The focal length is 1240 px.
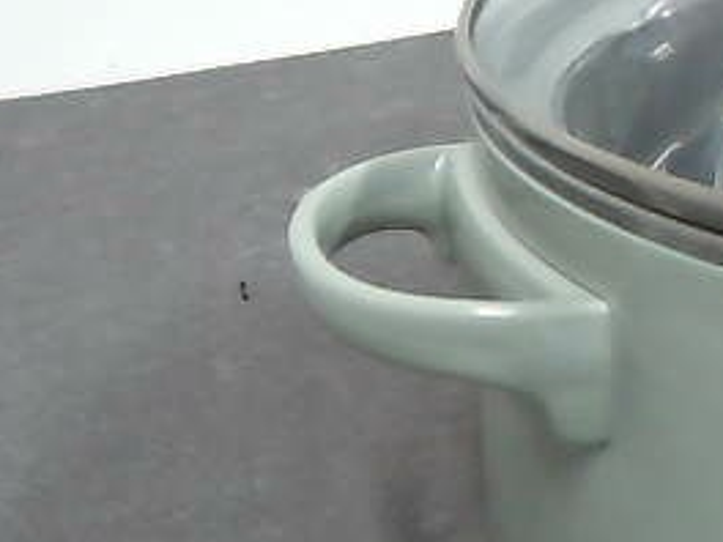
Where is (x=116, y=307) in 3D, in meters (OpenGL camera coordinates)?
(-0.094, -0.015, -0.487)

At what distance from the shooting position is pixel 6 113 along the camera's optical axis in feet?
2.378

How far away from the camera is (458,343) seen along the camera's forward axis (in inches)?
7.19

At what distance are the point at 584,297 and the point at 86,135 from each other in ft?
1.738

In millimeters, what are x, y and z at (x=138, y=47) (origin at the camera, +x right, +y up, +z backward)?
(-126, 125, -734)

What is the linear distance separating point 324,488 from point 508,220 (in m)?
0.177

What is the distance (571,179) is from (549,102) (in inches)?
1.89

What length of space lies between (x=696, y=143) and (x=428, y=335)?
13.9cm

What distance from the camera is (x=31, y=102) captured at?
0.740 metres

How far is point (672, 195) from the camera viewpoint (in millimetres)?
164

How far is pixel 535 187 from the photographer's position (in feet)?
0.629

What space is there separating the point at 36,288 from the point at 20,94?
0.262 meters

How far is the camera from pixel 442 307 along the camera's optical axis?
0.184 m

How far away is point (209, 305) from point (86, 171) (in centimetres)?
17.8

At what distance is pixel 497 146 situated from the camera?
0.207 meters

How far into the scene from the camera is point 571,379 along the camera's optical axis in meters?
0.182

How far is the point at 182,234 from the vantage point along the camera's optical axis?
1.766 feet

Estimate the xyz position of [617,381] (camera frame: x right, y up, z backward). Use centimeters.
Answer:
(3.8, -1.6, -18.1)
